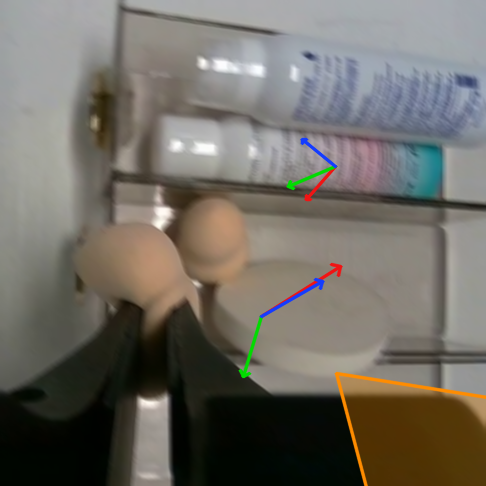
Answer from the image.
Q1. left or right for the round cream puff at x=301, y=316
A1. Hmm, right.

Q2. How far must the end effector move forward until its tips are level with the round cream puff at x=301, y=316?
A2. 0.042 metres forward.

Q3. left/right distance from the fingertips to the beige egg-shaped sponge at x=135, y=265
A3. Best guess: 0.005 metres to the left.

